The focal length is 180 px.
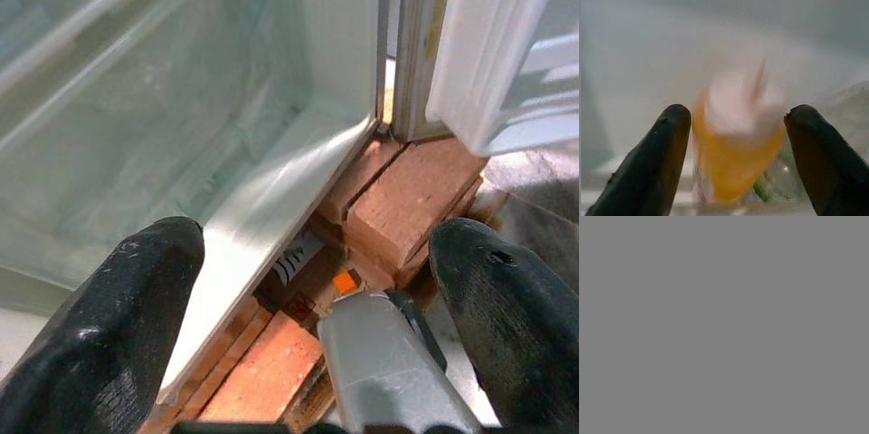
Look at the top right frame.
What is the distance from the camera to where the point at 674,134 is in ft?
0.24

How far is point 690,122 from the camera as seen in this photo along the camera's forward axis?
0.312 feet

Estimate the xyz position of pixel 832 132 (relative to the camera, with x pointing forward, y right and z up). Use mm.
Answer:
(71, 43, -10)

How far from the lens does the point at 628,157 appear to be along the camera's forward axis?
0.203 feet

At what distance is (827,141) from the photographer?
69 mm

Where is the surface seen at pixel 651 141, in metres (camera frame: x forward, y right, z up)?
(0.065, -0.027, -0.013)

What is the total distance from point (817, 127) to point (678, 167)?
0.199ft

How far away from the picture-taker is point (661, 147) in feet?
0.21

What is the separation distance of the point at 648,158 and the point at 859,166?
70mm

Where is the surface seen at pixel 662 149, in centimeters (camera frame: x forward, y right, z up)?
(6.4, -2.2, -1.5)

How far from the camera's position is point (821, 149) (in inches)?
2.70

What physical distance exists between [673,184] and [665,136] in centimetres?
2.0

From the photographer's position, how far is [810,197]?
0.07 metres

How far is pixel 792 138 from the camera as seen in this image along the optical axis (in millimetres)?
90

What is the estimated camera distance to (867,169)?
0.190 ft
